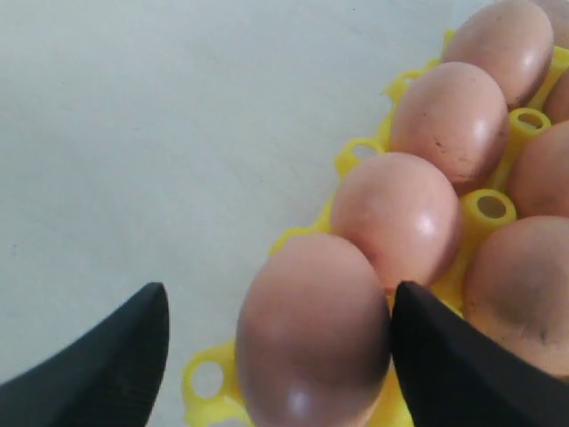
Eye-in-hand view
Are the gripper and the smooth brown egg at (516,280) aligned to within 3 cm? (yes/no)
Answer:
no
